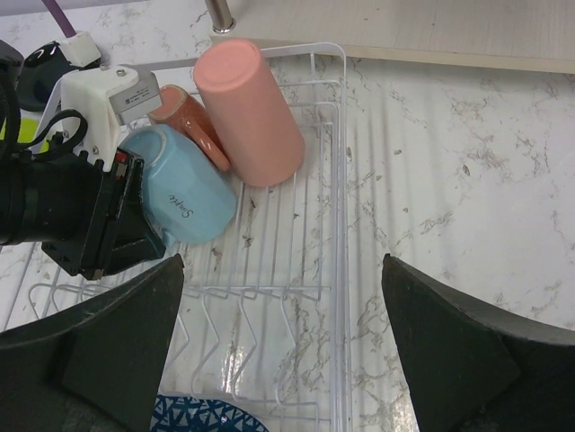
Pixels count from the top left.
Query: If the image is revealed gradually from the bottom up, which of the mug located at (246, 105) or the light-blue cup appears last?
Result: the mug
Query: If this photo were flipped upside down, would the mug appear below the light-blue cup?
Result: yes
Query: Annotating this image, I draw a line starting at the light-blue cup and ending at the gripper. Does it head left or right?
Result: right
